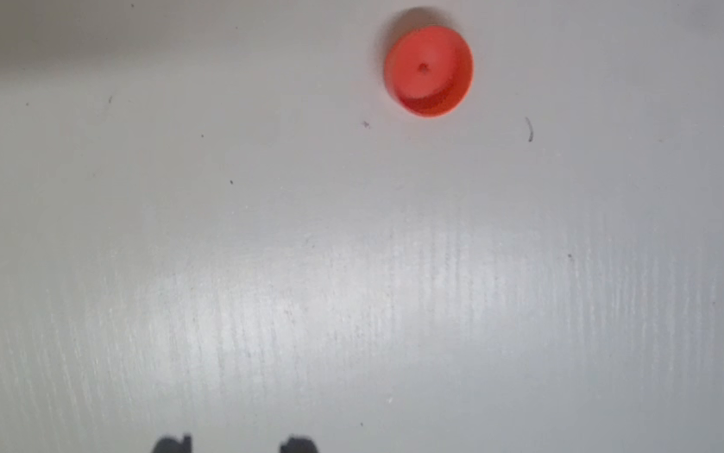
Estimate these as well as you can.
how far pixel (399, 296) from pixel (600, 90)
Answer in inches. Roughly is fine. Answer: 4 inches
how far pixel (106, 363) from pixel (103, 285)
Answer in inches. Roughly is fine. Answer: 1 inch
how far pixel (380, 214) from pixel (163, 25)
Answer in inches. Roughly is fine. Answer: 4 inches
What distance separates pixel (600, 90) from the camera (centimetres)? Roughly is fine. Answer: 21 centimetres
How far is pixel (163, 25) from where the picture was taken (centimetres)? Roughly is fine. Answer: 16 centimetres
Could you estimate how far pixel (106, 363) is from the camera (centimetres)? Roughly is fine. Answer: 19 centimetres
